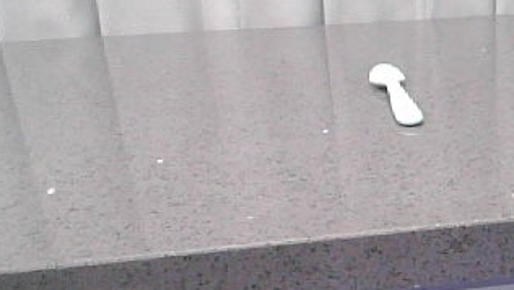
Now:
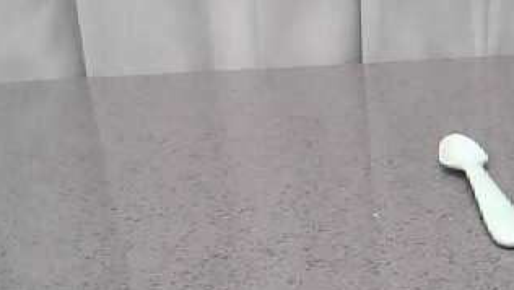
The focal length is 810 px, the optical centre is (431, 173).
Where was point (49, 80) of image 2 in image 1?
[72, 38]
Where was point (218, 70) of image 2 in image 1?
[208, 30]
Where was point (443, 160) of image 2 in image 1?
[372, 80]
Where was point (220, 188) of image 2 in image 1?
[210, 101]
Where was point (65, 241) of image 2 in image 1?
[103, 130]
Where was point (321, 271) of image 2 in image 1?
[279, 141]
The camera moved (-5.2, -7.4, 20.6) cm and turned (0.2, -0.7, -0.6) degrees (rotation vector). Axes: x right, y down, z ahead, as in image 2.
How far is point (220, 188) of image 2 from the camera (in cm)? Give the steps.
Match in image 1: (210, 101)
Lens distortion: small
Corrected for the turn = (210, 101) rotated by (-0.2, 0.7, 0.6) degrees = (221, 102)
Disparity in y = 102 - 188 = -86 px
Pixels from centre = 102 - 173 = -71 px
Depth = (focal length * move down - pixels from centre * move ahead) / disparity = (810 * (-7.4) - (-71) * 20.6) / (-86) = (-5994 - (-1462.6)) / (-86) = -4531.4 / (-86) = 52.7 cm
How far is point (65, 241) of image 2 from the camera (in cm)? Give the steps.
Match in image 1: (103, 130)
Lens distortion: small
Corrected for the turn = (103, 130) rotated by (-0.2, 0.7, 0.6) degrees = (115, 130)
Disparity in y = 130 - 241 = -111 px
Pixels from centre = 130 - 173 = -43 px
Depth = (focal length * move down - pixels from centre * move ahead) / disparity = (810 * (-7.4) - (-43) * 20.6) / (-111) = (-5994 - (-885.8)) / (-111) = -5108.2 / (-111) = 46.0 cm
